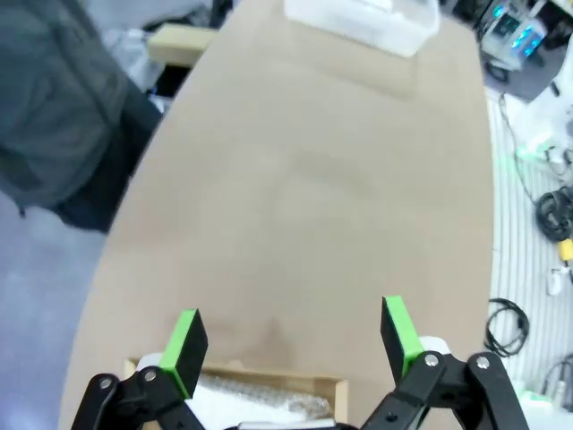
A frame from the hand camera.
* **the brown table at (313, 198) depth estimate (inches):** 18.8
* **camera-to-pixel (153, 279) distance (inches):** 16.3
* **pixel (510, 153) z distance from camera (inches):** 29.4
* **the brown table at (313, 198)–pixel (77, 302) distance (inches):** 49.4
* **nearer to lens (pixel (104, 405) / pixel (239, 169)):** pixel (104, 405)
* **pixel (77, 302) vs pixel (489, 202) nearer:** pixel (489, 202)
